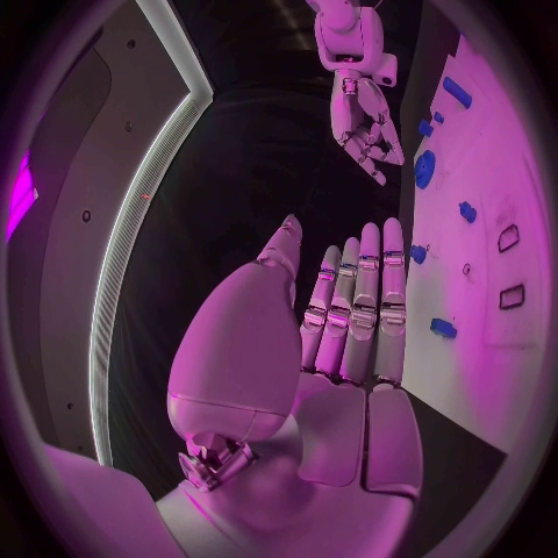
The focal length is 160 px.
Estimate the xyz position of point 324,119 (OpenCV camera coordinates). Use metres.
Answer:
(0.228, -0.690, 0.667)

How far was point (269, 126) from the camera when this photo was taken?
73.5 cm

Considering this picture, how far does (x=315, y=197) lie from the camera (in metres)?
0.61

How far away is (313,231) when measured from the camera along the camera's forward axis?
586mm

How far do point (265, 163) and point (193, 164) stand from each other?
518 mm

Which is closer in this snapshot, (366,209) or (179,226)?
(366,209)

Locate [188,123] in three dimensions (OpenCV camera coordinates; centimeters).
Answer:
(-74.0, -99.8, 90.1)

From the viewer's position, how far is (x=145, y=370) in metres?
0.65

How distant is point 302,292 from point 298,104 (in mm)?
896

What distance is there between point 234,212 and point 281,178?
0.25 metres

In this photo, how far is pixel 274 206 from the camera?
0.64 m

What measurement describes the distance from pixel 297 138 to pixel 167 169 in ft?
3.11

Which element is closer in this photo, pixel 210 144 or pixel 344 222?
pixel 344 222

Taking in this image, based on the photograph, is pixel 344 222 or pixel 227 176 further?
pixel 227 176

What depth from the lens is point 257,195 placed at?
26.28 inches

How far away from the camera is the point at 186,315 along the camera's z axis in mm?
648

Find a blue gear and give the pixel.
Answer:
(426, 169)

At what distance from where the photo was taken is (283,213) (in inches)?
24.76
